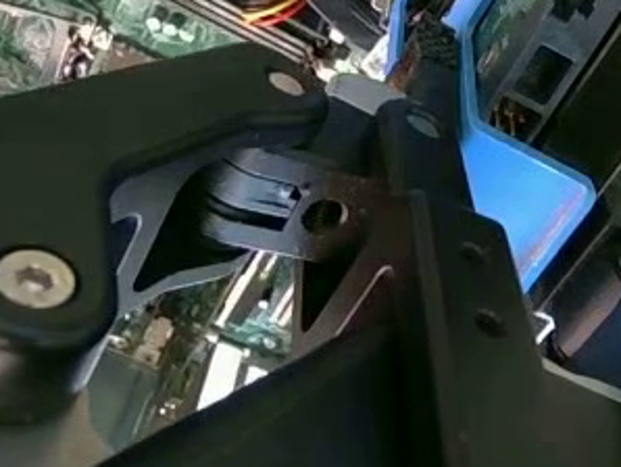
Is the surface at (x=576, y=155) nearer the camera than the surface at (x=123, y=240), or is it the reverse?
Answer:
Should be the surface at (x=123, y=240).
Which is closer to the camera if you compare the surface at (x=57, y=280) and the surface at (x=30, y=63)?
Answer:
The surface at (x=57, y=280) is in front.
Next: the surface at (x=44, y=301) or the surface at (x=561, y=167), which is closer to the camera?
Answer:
The surface at (x=44, y=301) is the nearer one.
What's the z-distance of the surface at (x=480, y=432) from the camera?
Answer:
I'd estimate 68 millimetres.
